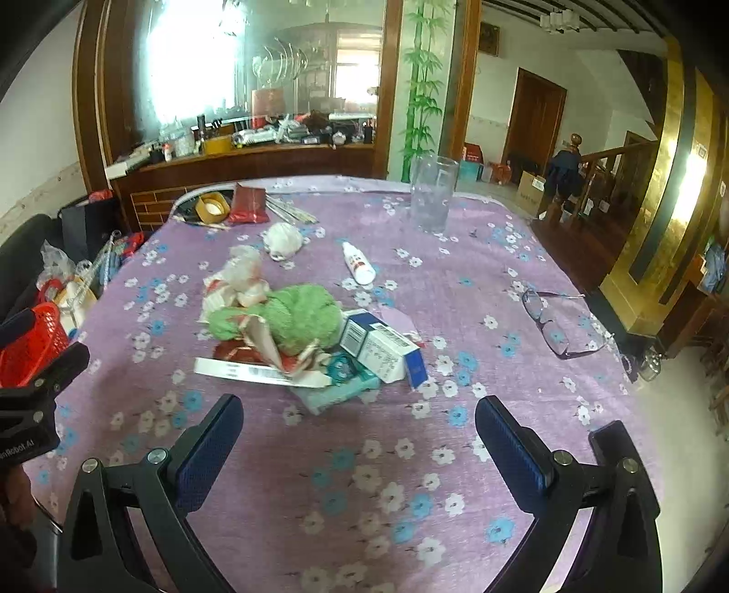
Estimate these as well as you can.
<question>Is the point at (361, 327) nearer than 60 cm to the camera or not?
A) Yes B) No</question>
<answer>A)</answer>
